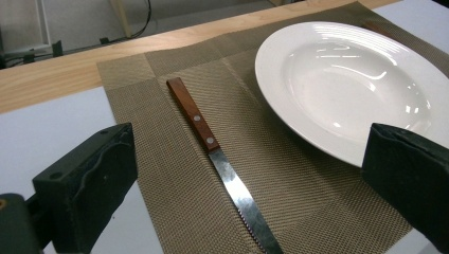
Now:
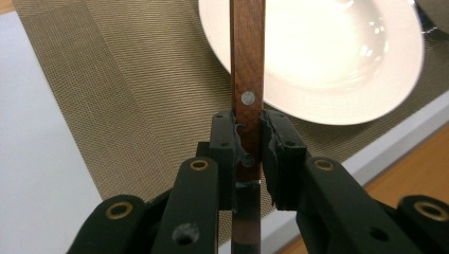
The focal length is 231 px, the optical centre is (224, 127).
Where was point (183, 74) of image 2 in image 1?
[241, 134]
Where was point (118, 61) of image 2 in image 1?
[182, 123]
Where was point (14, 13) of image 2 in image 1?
[101, 87]
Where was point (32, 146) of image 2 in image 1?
hidden
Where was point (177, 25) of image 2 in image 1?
[232, 94]
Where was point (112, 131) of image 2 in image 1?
[177, 186]
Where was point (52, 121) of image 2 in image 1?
hidden
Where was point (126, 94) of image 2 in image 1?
[190, 151]
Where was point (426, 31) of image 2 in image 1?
out of view
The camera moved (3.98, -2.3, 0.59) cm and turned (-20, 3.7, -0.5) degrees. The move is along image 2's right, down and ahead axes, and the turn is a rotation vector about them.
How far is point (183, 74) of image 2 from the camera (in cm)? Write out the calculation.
In image 1: (241, 134)
Lens distortion: small
With the camera's turn undone = (241, 134) rotated by (20, -3.7, 0.5) degrees = (227, 51)
Parallax in x = 227 - 183 = 44 px
Pixels from centre = 227 - 224 = 3 px
Depth = (focal length * move right - pixels from centre * move ahead) / parallax = (231 * 3.98 - 3 * 0.59) / 44 = (919.38 - 1.77) / 44 = 917.61 / 44 = 20.9 cm
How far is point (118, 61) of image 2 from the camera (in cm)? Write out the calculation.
In image 1: (182, 123)
Lens distortion: small
With the camera's turn undone = (182, 123) rotated by (20, -3.7, 0.5) degrees = (163, 37)
Parallax in x = 163 - 118 = 45 px
Pixels from centre = 163 - 224 = -61 px
Depth = (focal length * move right - pixels from centre * move ahead) / parallax = (231 * 3.98 - (-61) * 0.59) / 45 = (919.38 - (-35.99)) / 45 = 955.37 / 45 = 21.2 cm
